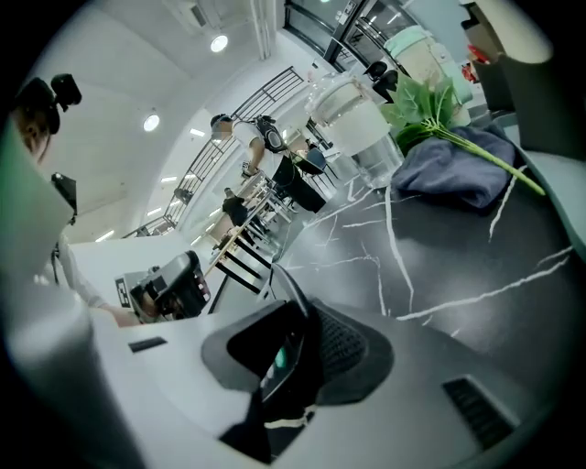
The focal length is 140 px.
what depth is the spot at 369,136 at 16.8 cm
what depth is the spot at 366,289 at 13.7 cm
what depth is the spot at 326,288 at 19.3 cm
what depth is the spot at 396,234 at 14.9 cm
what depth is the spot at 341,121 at 17.0 cm
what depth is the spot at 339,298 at 16.0 cm
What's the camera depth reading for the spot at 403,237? 13.8 cm
